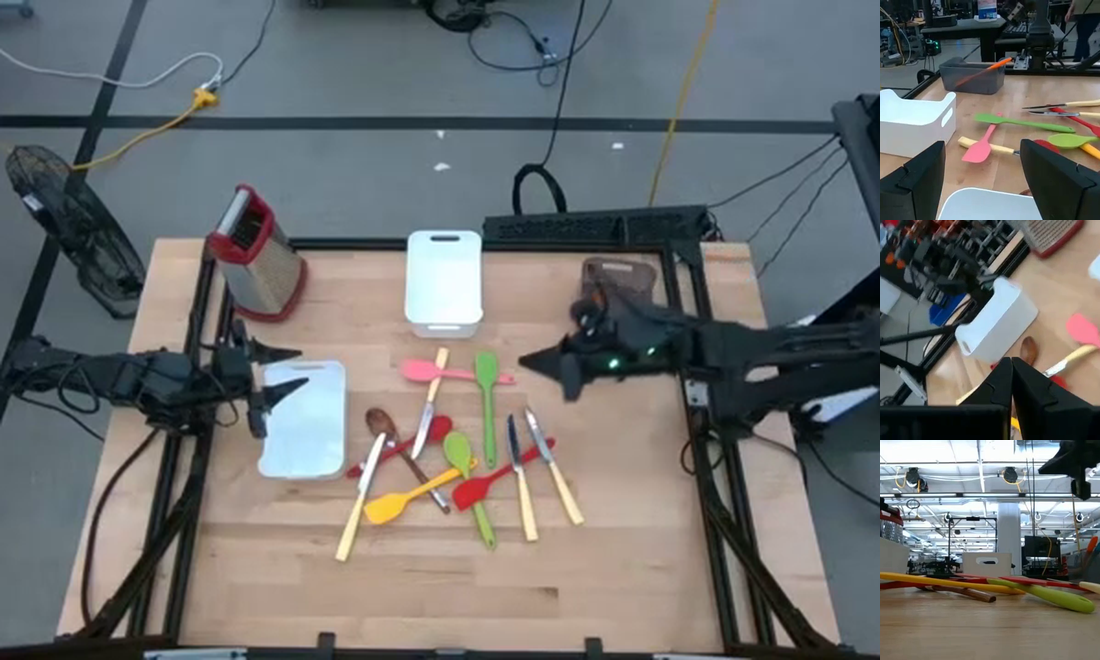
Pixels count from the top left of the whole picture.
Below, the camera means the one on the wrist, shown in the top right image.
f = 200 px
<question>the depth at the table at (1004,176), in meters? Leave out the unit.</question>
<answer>0.306</answer>
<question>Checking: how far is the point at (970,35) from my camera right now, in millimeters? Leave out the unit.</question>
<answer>1016</answer>
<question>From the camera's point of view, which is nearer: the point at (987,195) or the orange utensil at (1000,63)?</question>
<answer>point at (987,195)</answer>
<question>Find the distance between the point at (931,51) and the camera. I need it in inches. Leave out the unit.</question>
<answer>139.2</answer>
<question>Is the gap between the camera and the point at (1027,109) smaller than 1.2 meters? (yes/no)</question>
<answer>yes</answer>
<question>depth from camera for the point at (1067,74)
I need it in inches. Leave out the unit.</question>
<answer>27.4</answer>
